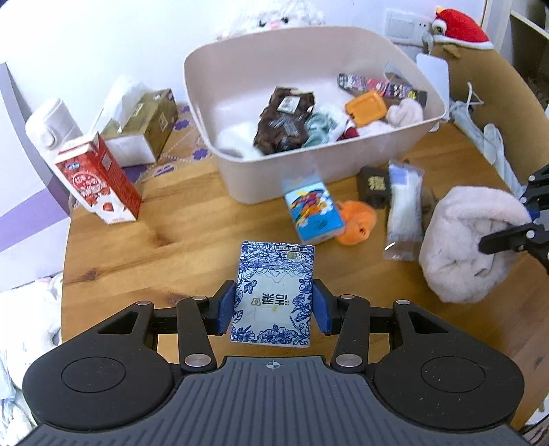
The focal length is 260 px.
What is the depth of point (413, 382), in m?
0.047
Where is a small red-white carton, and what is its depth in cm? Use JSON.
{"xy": [84, 160], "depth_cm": 20.8}
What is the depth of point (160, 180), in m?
0.344
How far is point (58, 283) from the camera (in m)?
0.506
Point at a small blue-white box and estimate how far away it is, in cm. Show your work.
Position in the image: (313, 211)
Opposite edges: (294, 221), (335, 204)
Size in pixels = sqrt((335 - 294)^2 + (221 - 204)^2) = 44 px
Actual size: about 4.8 cm
Depth = focal length * actual size / size in pixels = 260 * 4.8 / 44 = 28.4 cm
